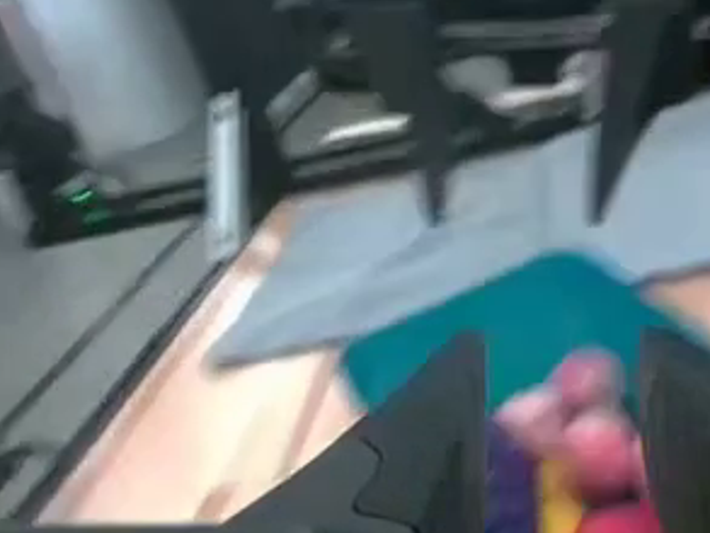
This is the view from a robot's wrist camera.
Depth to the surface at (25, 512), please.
I'd say 45.1 cm.

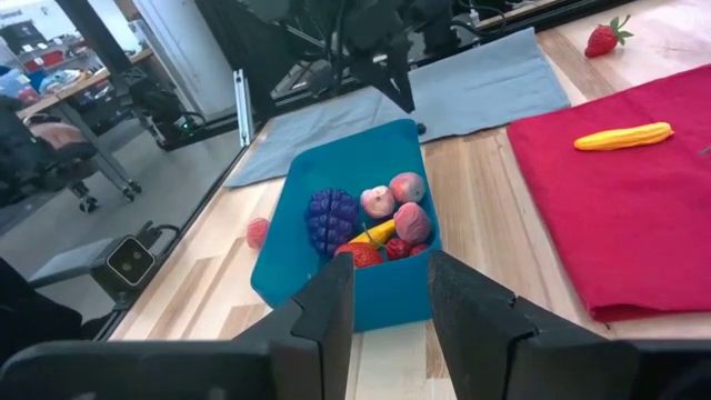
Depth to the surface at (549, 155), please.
I'd say 32.0 cm.

